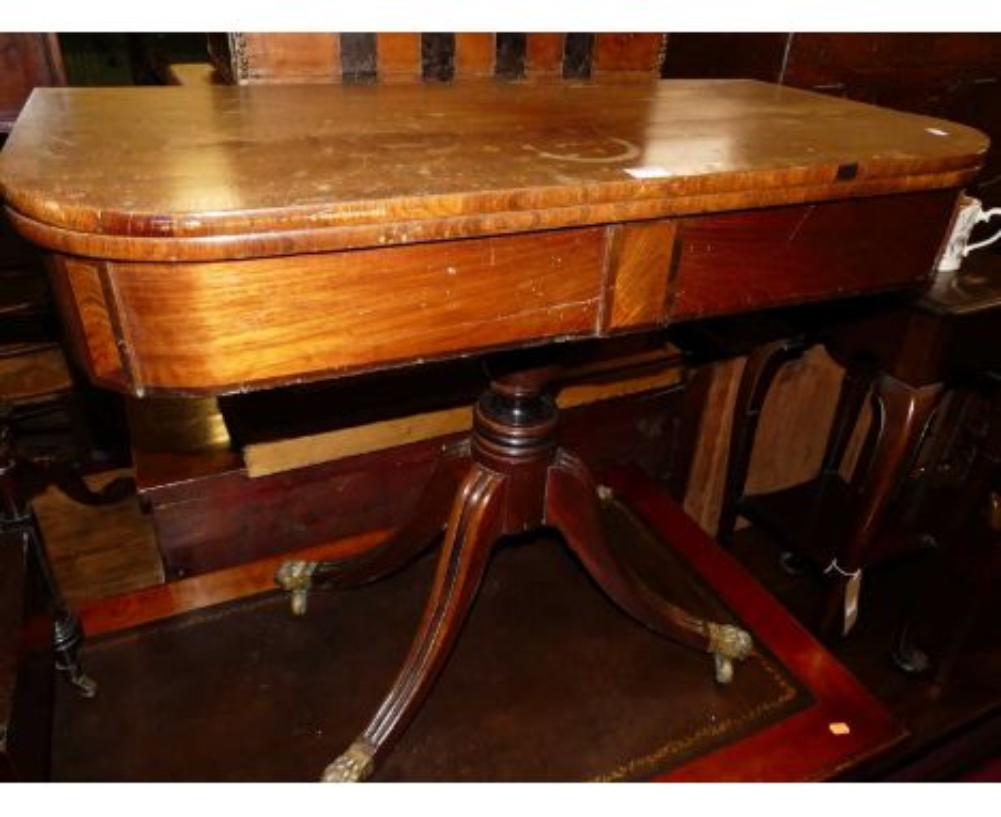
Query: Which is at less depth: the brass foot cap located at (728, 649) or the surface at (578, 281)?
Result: The surface at (578, 281)
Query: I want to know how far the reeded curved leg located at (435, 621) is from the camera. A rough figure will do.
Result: ~108 cm
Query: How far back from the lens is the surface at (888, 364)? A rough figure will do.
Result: ~123 cm
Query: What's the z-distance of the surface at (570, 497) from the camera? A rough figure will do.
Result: ~111 cm
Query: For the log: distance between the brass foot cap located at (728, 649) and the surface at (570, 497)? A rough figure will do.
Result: ~27 cm
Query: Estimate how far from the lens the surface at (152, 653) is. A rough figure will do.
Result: ~119 cm
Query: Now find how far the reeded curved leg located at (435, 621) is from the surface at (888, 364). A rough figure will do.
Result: ~59 cm
